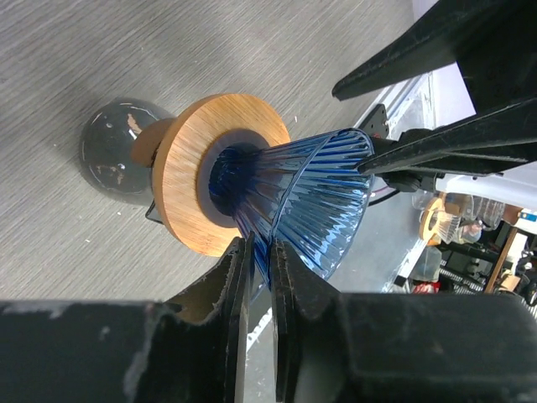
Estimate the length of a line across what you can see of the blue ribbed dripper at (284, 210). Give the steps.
Physical size ≈ 7.7 cm
Edge pixels: (234, 218), (368, 199)
Size in pixels = √((368 − 234)² + (218 − 199)²) = 135 px
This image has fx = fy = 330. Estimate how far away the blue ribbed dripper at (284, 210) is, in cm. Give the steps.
Depth = focal length × physical size ÷ size in pixels = 330 × 7.7 ÷ 135 = 18.8 cm
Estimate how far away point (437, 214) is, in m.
0.875
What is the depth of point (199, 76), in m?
0.321
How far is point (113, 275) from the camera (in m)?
0.311
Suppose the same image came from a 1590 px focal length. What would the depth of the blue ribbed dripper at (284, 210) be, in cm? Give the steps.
Depth = focal length × physical size ÷ size in pixels = 1590 × 7.7 ÷ 135 = 90.7 cm
